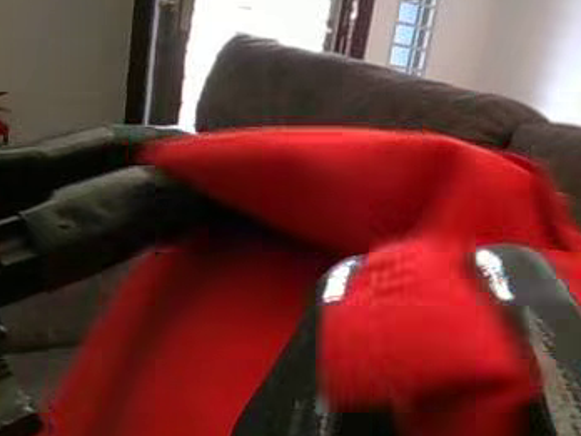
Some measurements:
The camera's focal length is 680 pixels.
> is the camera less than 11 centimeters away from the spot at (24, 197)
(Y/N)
N
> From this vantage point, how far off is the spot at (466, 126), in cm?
It's roughly 83 centimeters from the lens.
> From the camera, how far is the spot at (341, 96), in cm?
It's roughly 90 centimeters from the lens.
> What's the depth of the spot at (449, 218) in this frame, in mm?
Roughly 107 millimeters from the viewpoint.
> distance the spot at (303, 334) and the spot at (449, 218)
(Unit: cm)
Approximately 5 centimeters.
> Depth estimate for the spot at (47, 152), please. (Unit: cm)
The camera is 20 centimeters from the spot at (47, 152).
